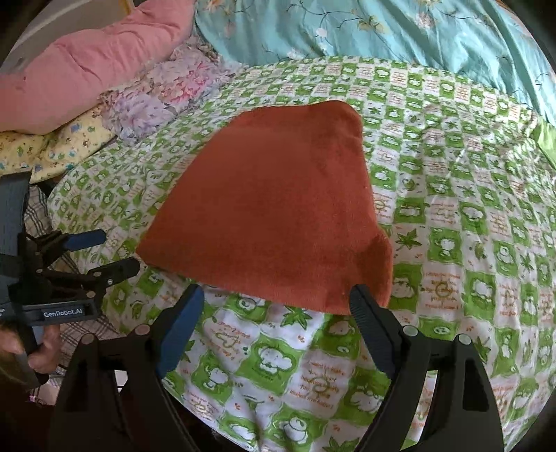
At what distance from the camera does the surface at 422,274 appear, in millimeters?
Approx. 144mm.
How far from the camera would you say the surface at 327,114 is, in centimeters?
Approx. 26cm.
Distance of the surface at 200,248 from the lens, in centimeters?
Approx. 17cm.
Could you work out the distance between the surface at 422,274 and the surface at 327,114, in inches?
Approx. 9in.
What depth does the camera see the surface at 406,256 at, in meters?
Approx. 0.16m.
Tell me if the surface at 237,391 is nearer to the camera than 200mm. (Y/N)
Y.
